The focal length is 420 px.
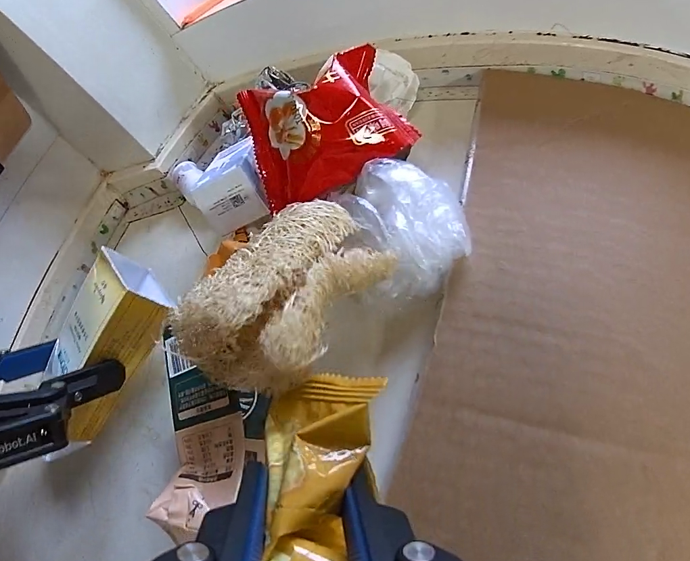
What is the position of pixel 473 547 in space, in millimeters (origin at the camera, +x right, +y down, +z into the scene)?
(50, 94, 123)

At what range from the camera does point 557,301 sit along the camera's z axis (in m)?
0.16

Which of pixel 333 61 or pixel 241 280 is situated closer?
pixel 241 280

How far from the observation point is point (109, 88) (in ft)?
0.88

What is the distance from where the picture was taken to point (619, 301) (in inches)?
6.02

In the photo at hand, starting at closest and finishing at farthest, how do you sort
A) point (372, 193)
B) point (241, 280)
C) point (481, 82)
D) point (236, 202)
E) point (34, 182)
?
point (241, 280) → point (372, 193) → point (236, 202) → point (481, 82) → point (34, 182)

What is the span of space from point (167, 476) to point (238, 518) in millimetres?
145

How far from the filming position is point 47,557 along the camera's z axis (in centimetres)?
19.0

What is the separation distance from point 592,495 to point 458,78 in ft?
0.90

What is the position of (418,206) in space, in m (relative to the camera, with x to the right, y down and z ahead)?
(0.031, -0.032, 0.173)

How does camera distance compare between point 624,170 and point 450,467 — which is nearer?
point 450,467

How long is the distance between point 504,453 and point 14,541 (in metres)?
0.38

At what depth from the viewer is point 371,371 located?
0.19 metres

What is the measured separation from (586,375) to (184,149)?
0.33m

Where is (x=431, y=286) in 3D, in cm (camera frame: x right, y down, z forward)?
(3.9, 0.2, 18.4)

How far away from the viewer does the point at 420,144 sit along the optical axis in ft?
0.85

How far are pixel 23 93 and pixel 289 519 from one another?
0.37 m

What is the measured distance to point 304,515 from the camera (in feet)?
0.31

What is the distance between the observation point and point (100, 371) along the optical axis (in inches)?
6.06

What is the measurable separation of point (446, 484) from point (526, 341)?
0.07 m

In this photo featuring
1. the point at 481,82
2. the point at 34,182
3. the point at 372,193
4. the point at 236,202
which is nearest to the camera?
the point at 372,193

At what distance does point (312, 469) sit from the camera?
10.0 centimetres

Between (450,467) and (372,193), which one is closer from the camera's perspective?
(450,467)
